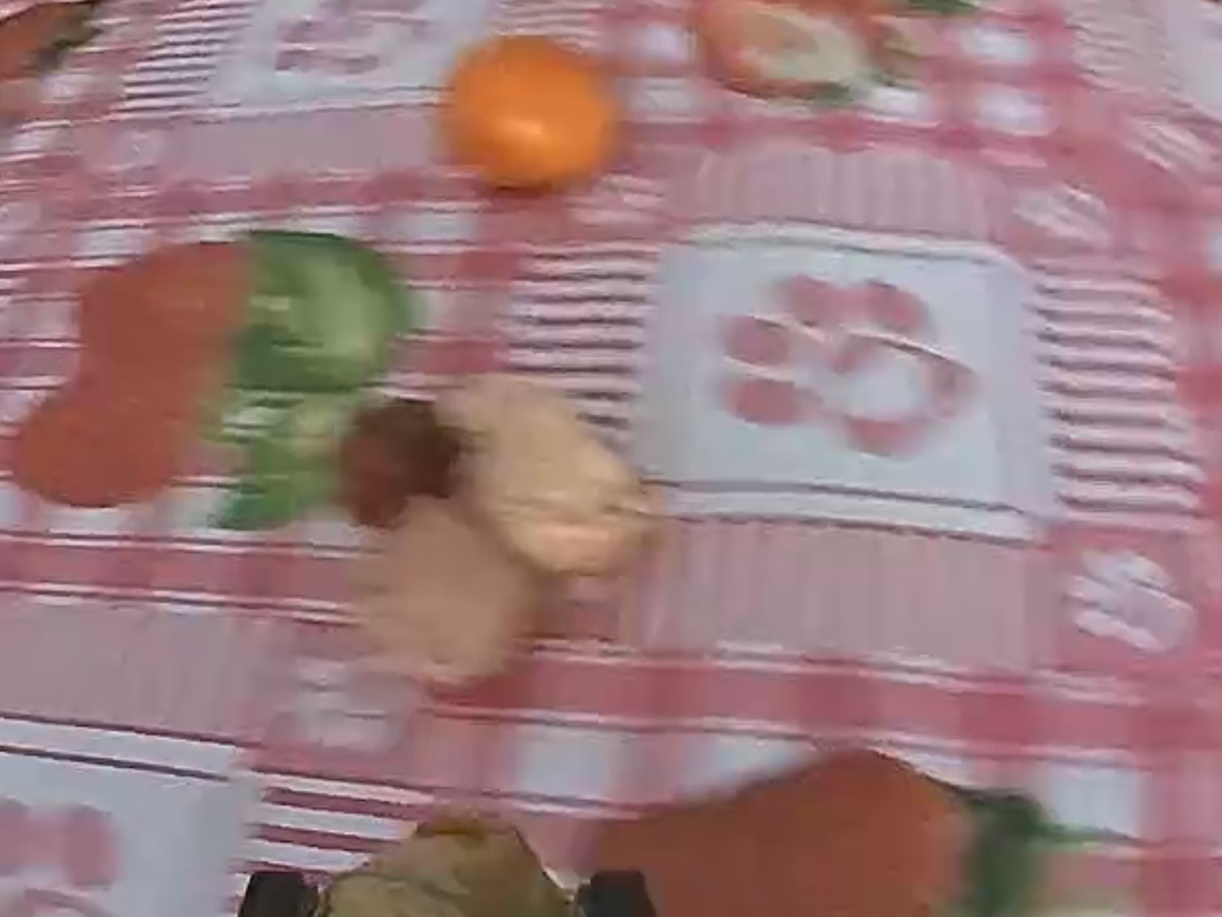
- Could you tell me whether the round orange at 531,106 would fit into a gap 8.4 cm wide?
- Yes
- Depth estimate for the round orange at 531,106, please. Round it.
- 25 cm
